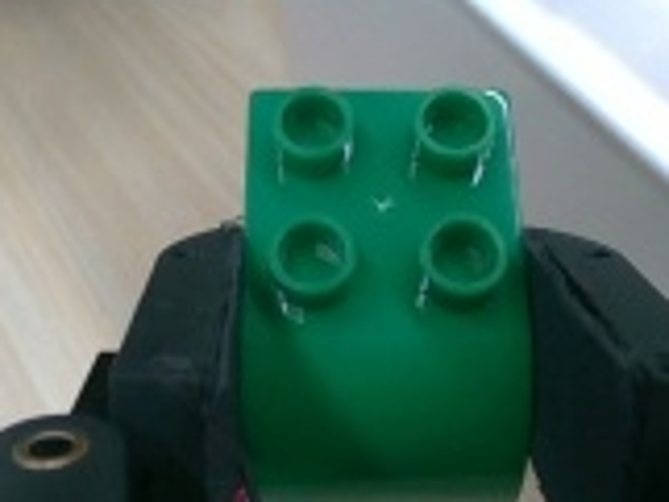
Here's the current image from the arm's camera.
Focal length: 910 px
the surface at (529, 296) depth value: 96 millimeters
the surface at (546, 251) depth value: 96 millimeters
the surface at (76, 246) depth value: 301 millimeters
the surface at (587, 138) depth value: 141 millimeters
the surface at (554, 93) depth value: 140 millimeters
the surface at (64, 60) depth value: 341 millimeters
